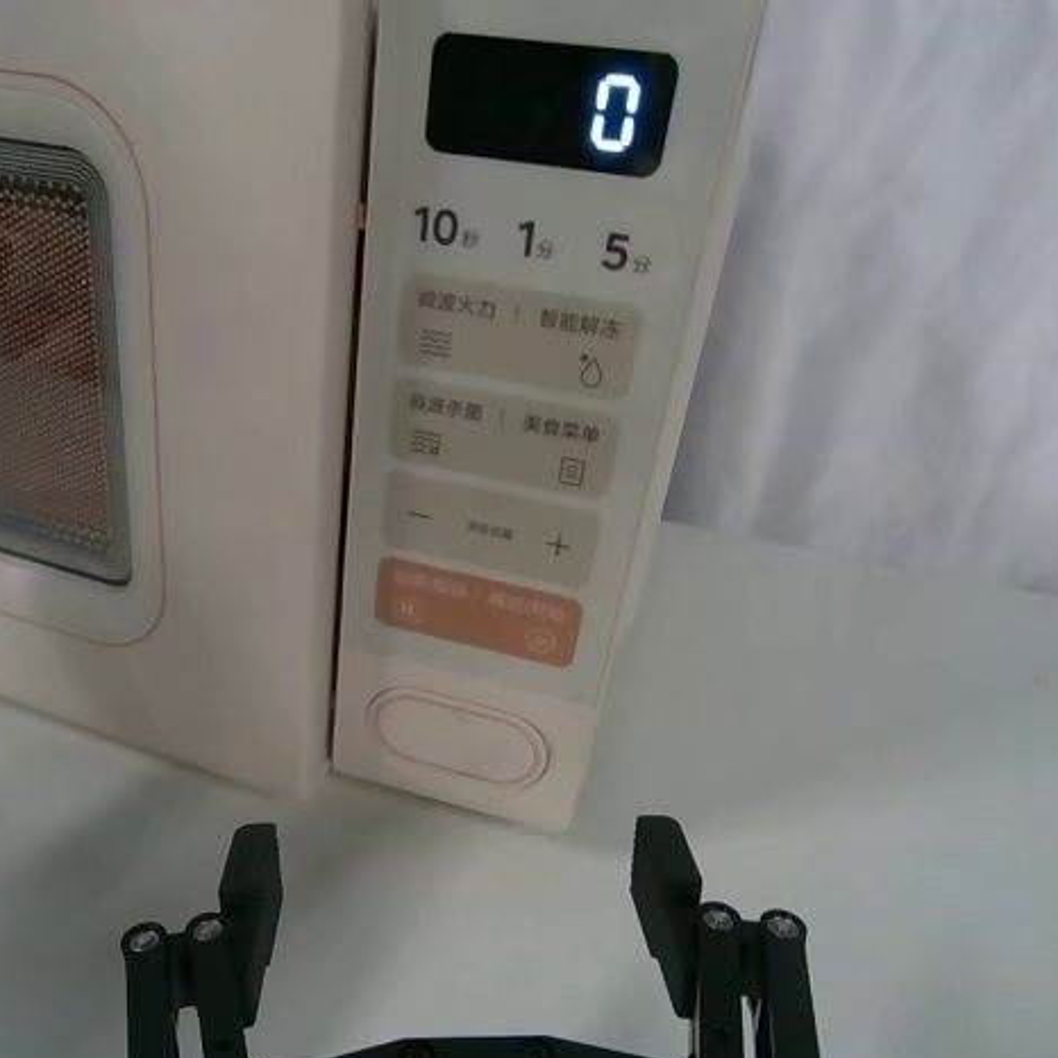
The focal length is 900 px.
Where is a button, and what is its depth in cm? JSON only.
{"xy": [530, 539], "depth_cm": 23.7}
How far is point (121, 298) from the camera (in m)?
0.24
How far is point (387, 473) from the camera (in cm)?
24.1
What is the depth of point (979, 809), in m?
0.33
